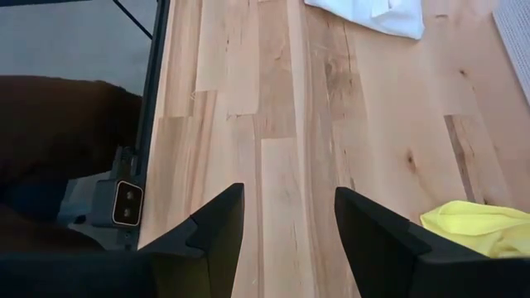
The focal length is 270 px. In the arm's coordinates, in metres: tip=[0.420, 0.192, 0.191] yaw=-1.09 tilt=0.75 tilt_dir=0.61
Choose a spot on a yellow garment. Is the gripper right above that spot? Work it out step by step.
Yellow garment: at (489, 228)
Where the gripper would land: (297, 234)
Error right in the picture ~ 0.190 m
Error up in the picture ~ 0.005 m
Picture right, in the arm's axes = (cos(yaw), sin(yaw)) = (cos(-1.09), sin(-1.09)) = (0.462, -0.887)
Picture up, in the arm's axes = (-sin(yaw), cos(yaw)) = (0.887, 0.462)
Move = error right * picture right + error up * picture up = 0.190 * (0.462, -0.887) + 0.005 * (0.887, 0.462) = (0.092, -0.166) m
Target = tip + move = (0.420, 0.192) + (0.092, -0.166) = (0.512, 0.026) m
Length of the move = sqrt(0.092**2 + (-0.166)**2) = 0.190 m
Lined up (within 0.02 m)? 0.190 >= 0.02, so no
